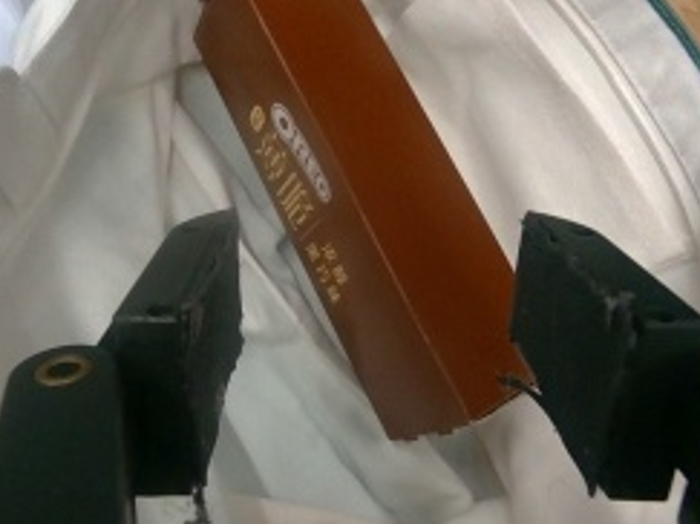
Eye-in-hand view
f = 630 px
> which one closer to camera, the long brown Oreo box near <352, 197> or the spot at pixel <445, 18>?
The long brown Oreo box near <352, 197>.
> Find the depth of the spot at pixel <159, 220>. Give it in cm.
23.7cm.
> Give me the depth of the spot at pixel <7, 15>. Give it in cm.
29.1cm.
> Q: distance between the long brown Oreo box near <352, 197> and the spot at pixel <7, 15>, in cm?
21.3cm.
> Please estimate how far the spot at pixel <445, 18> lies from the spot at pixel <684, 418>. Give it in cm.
23.5cm.
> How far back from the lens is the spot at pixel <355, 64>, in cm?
22.7cm.
